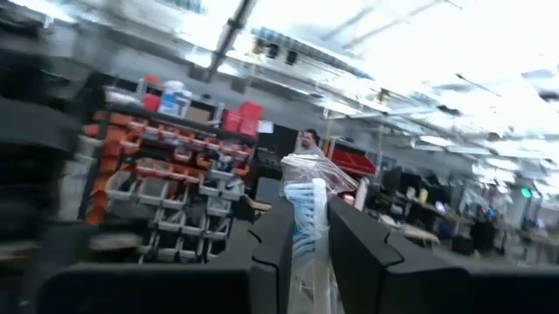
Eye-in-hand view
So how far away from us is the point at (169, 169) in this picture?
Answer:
approx. 197.4 cm
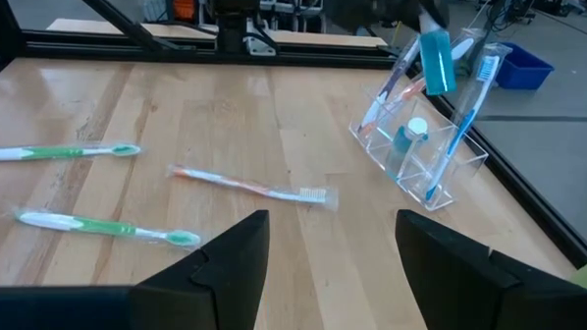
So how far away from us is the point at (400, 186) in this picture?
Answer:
approx. 41.3 cm
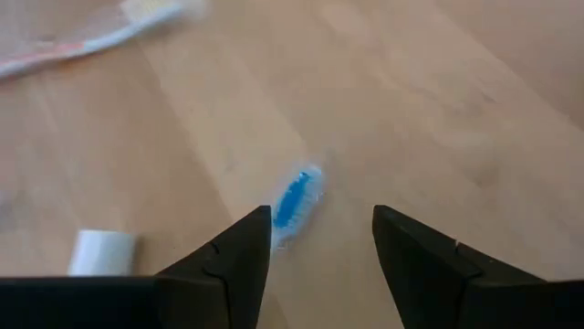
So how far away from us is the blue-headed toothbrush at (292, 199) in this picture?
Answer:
approx. 12.6 cm
